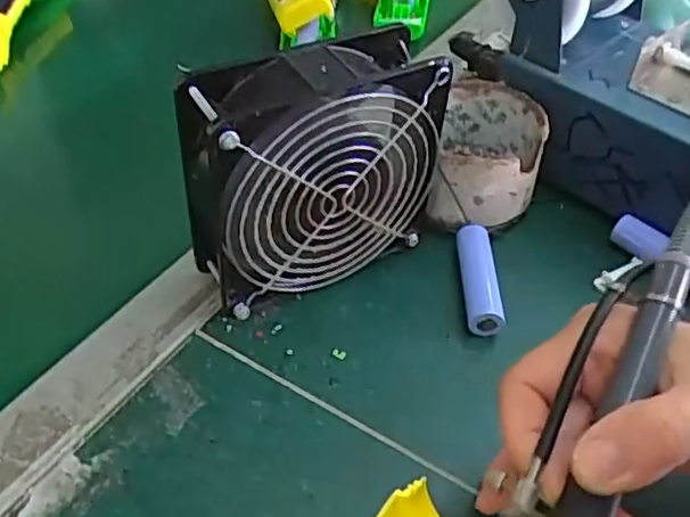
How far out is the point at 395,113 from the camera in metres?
0.314

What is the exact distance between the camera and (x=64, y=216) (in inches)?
23.07

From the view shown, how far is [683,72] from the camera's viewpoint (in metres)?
0.406

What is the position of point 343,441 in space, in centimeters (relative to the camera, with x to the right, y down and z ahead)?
(-0.1, 8.0, 31.3)

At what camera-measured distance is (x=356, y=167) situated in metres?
0.325

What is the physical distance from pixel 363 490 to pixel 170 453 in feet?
0.275

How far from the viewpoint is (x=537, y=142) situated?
391mm

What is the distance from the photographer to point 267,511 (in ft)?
0.945

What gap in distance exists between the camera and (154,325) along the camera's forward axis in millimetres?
353

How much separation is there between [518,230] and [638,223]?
0.065 meters

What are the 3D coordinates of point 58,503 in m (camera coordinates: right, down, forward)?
(-0.115, 0.098, 0.285)

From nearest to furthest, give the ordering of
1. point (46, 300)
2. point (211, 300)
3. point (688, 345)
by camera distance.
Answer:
point (688, 345) < point (211, 300) < point (46, 300)

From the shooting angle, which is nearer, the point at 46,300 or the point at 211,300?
the point at 211,300

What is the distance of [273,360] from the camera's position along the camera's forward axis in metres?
0.341

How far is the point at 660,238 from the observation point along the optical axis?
394 mm

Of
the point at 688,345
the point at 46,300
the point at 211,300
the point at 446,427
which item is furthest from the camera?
the point at 46,300

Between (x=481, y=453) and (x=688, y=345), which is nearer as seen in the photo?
(x=688, y=345)

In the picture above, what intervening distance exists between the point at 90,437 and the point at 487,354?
0.620ft

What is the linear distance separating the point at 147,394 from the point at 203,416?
2.9 cm

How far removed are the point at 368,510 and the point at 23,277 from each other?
417 millimetres

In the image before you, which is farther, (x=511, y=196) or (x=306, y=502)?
(x=511, y=196)

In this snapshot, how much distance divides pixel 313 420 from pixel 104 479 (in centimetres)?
9.1

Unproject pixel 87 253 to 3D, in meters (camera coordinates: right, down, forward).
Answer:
(-0.215, -0.004, 0.593)
